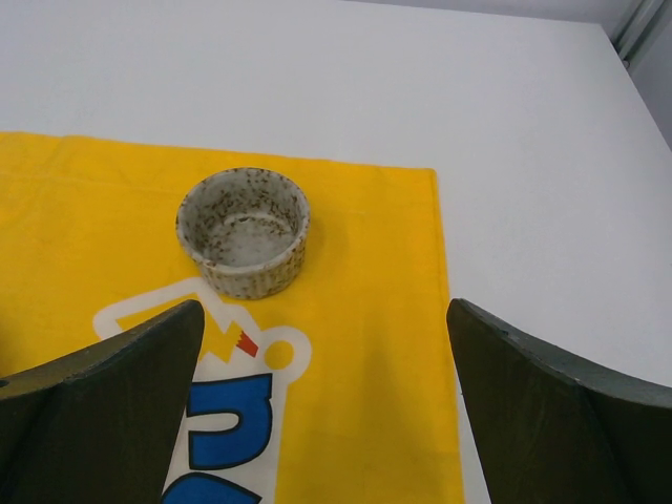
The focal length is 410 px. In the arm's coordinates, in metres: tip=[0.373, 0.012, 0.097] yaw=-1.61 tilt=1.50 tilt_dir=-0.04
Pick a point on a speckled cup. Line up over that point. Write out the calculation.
Speckled cup: at (244, 221)
Spot straight below the gripper: (320, 384)
Error right in the picture ≈ -0.051 m
Error up in the picture ≈ 0.100 m
Picture right, in the arm's axes = (cos(yaw), sin(yaw)) = (cos(-1.61), sin(-1.61)) = (-0.039, -0.999)
Picture up, in the arm's axes = (-sin(yaw), cos(yaw)) = (0.999, -0.039)
Move = error right * picture right + error up * picture up = -0.051 * (-0.039, -0.999) + 0.100 * (0.999, -0.039) = (0.102, 0.047) m
New position = tip + move = (0.373, 0.012) + (0.102, 0.047) = (0.475, 0.059) m
Length of the move = sqrt(0.102^2 + 0.047^2) = 0.112 m
Lined up already (within 0.02 m)? 0.112 >= 0.02, so no
